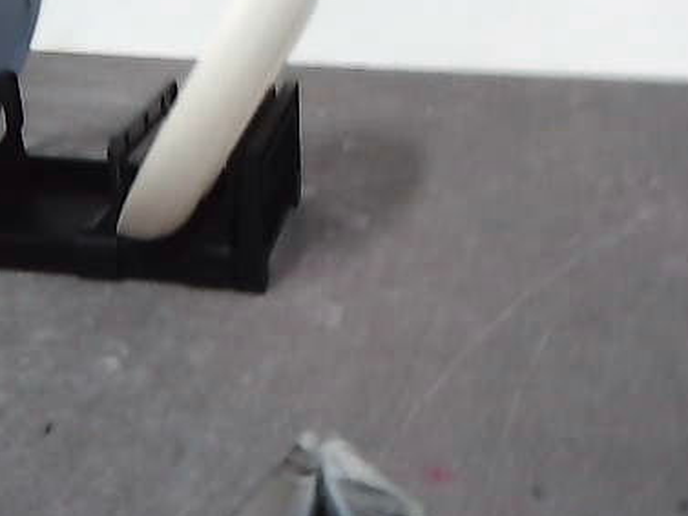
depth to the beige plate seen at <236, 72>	34.1 cm
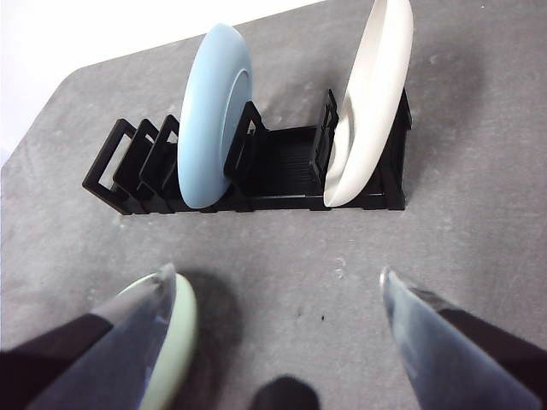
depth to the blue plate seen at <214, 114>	33.9 cm
